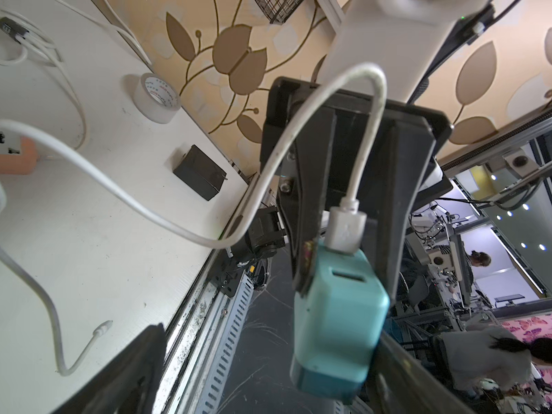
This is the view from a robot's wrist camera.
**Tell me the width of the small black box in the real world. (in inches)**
3.9

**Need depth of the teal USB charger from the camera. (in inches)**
3.1

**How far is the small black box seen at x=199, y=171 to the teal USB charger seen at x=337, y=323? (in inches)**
18.3

